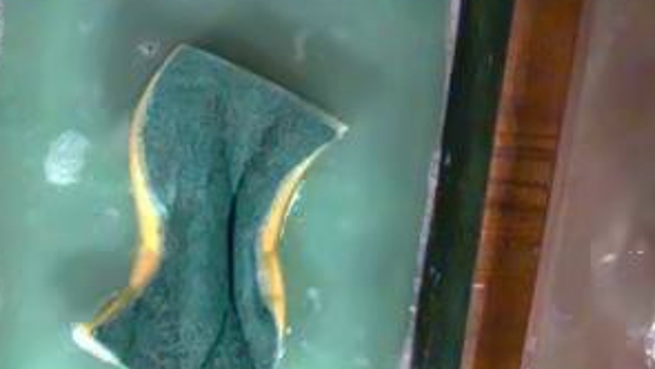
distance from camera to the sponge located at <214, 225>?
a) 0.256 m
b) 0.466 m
a
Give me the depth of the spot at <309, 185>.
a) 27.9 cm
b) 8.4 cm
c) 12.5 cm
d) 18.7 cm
a
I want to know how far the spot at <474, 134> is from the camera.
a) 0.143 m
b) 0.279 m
b
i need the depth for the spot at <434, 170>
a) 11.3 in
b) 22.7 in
a
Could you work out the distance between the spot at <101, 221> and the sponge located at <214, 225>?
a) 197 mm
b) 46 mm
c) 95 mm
b
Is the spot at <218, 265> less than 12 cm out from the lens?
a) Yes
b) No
b
